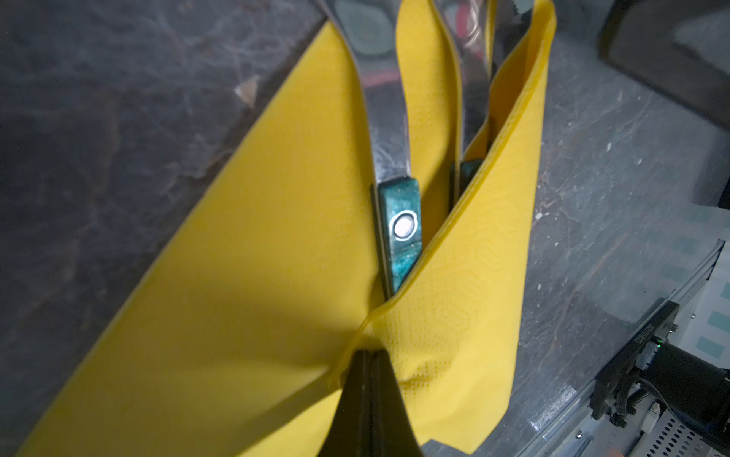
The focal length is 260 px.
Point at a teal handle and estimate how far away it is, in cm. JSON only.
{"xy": [399, 197], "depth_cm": 7.1}
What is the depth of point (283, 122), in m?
0.060
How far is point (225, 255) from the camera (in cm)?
6.2
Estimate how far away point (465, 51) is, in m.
0.073
